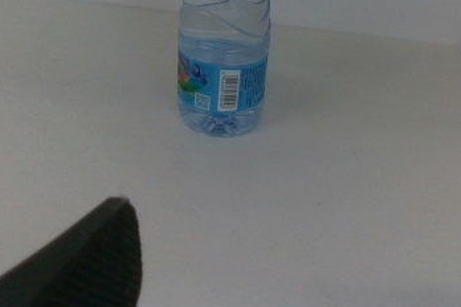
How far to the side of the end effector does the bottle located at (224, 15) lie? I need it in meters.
left: 0.052 metres
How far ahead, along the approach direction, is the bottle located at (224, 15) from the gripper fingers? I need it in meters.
0.303 metres
